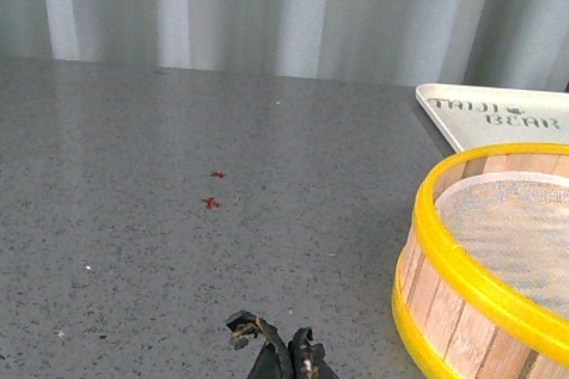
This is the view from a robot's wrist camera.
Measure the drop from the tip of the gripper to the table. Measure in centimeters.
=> around 11.8 centimeters
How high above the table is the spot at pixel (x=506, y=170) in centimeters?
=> around 5.3 centimeters
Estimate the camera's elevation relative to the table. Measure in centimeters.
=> around 18.9 centimeters
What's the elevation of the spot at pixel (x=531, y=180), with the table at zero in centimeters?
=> around 4.6 centimeters
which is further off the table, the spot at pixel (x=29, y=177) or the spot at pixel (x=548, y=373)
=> the spot at pixel (x=548, y=373)
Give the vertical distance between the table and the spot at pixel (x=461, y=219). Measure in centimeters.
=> around 3.6 centimeters
